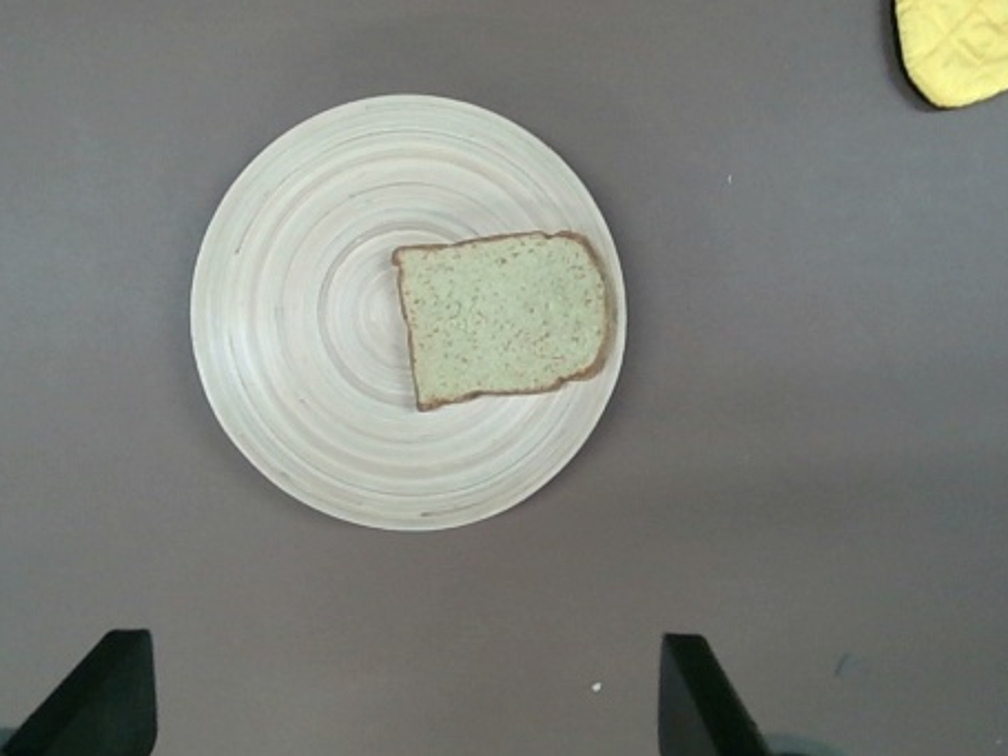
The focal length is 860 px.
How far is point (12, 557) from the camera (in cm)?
64.0
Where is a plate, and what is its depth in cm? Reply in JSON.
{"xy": [300, 327], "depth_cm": 61.9}
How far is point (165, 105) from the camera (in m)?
0.626
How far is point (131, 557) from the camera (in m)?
0.642
